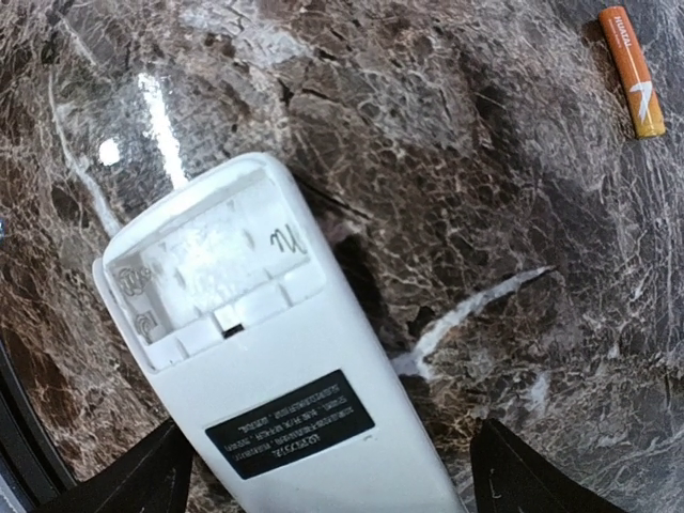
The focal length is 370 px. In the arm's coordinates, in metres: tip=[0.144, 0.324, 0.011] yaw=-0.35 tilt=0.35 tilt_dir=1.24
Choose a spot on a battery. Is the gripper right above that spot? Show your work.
Battery: at (613, 32)
Going straight down, the gripper lands at: (333, 443)
Error right in the image ≈ 0.087 m
Error up in the image ≈ 0.122 m
Image right, in the arm's axes = (cos(yaw), sin(yaw)) = (cos(-0.35), sin(-0.35)) = (0.939, -0.343)
Image up, in the arm's axes = (-sin(yaw), cos(yaw)) = (0.343, 0.939)
Move = error right · image right + error up · image up = 0.087 · (0.939, -0.343) + 0.122 · (0.343, 0.939) = (0.124, 0.085) m
Target = tip + move = (0.144, 0.324) + (0.124, 0.085) = (0.268, 0.409) m
Distance to move = √(0.124² + 0.085²) = 0.150 m
Lined up (within 0.02 m)? 0.150 ≥ 0.02, so no
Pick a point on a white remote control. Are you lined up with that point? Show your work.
White remote control: at (238, 315)
Going straight down, the gripper lands at: (333, 443)
Error right in the image ≈ -0.019 m
Error up in the image ≈ 0.042 m
Image right, in the arm's axes = (cos(yaw), sin(yaw)) = (cos(-0.35), sin(-0.35)) = (0.939, -0.343)
Image up, in the arm's axes = (-sin(yaw), cos(yaw)) = (0.343, 0.939)
Move = error right · image right + error up · image up = -0.019 · (0.939, -0.343) + 0.042 · (0.343, 0.939) = (-0.003, 0.046) m
Target = tip + move = (0.144, 0.324) + (-0.003, 0.046) = (0.141, 0.370) m
Distance to move = √((-0.003)² + 0.046²) = 0.046 m
Lined up (within 0.02 m)? 0.046 ≥ 0.02, so no
